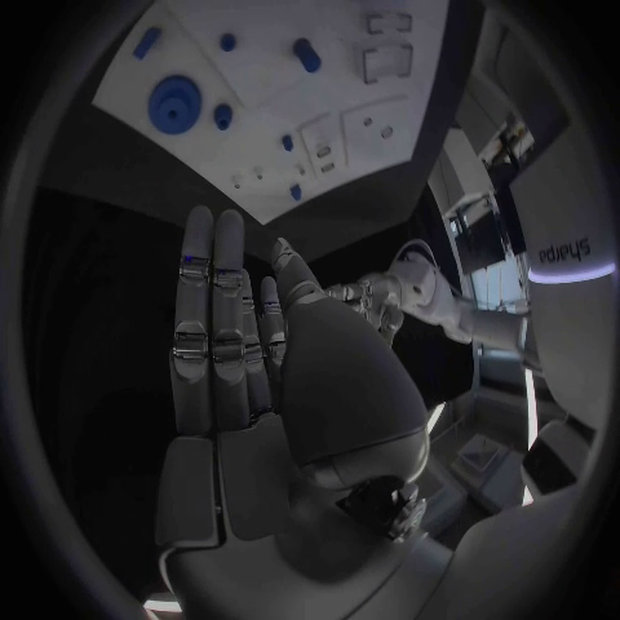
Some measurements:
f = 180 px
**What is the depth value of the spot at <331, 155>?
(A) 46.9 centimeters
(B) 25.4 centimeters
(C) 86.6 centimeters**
B

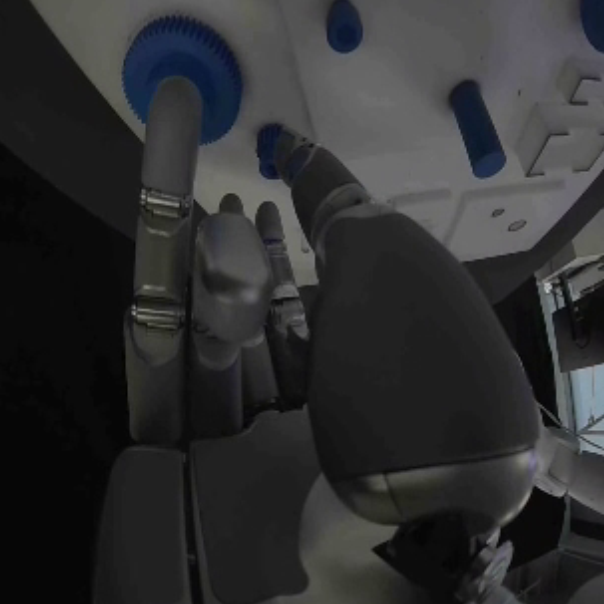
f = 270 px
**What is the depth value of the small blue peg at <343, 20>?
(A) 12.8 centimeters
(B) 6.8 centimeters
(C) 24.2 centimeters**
B

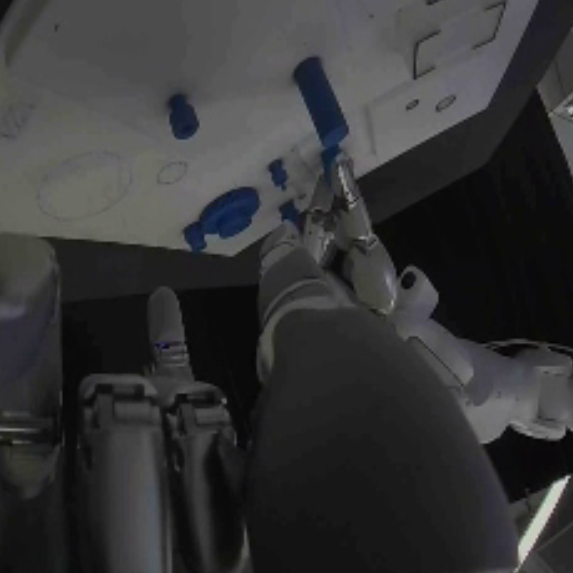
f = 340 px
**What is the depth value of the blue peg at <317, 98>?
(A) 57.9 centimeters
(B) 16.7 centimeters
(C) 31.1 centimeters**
B

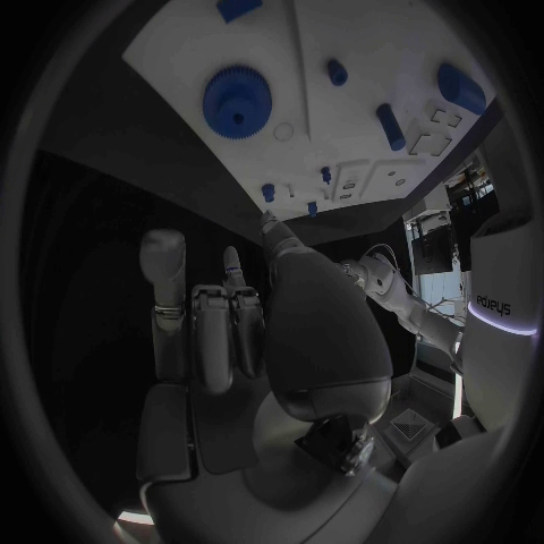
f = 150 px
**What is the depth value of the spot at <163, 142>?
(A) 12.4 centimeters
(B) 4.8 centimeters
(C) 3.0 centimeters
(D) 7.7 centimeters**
A

